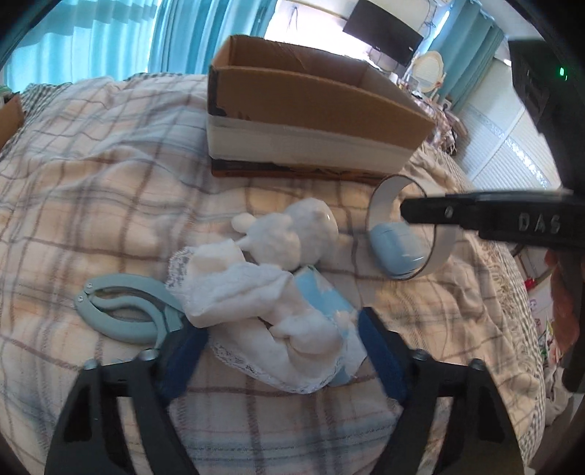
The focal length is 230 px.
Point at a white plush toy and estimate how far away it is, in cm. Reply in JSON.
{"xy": [293, 238], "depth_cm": 15.0}
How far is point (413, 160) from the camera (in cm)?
32.2
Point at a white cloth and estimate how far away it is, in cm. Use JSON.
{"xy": [267, 332], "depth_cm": 10.2}
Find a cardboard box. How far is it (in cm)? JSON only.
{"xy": [283, 104], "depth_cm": 14.2}
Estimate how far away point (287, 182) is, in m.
0.22
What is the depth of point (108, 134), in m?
0.20
